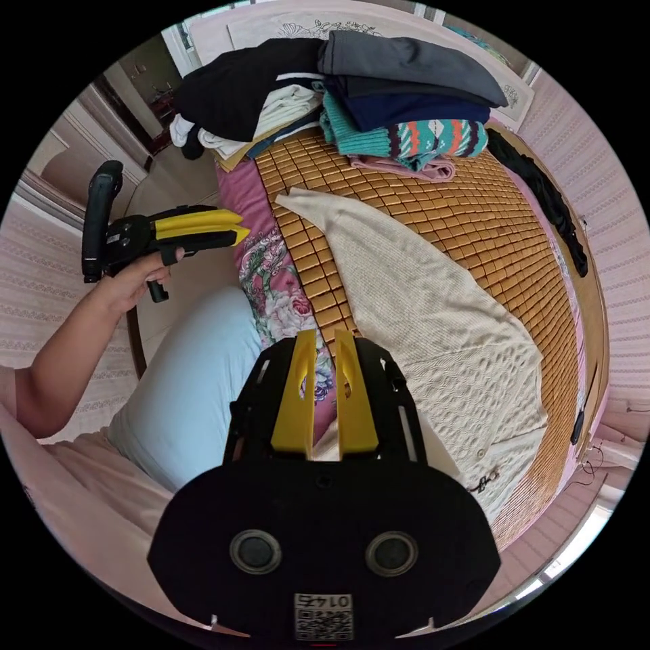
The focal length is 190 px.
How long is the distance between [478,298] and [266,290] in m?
0.337

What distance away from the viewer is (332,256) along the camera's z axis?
254 millimetres

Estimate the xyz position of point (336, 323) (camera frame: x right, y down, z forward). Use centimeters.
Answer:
(1.2, -1.2, 25.2)

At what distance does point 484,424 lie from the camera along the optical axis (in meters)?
0.245

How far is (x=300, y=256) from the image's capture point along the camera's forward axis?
0.255m

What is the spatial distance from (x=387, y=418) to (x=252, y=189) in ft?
1.256

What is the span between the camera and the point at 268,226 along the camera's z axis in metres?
0.260

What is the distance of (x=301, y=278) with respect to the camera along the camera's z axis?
0.253 m

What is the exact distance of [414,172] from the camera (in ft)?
0.826

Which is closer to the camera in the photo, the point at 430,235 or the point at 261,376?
the point at 261,376

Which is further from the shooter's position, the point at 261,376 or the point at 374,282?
the point at 374,282

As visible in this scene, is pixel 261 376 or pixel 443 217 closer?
pixel 261 376

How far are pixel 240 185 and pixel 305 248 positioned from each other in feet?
0.664

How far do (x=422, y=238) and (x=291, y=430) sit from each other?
0.309 metres

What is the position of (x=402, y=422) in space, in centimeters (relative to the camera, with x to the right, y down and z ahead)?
(2.9, 3.4, 6.5)

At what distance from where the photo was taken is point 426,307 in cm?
24.7

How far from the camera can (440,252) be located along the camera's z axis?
0.253 m

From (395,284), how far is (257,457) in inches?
9.94

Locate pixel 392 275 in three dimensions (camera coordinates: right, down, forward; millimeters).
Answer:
(91, -80, 248)

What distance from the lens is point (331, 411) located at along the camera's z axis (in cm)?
26.2

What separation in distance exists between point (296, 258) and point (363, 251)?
0.095 metres
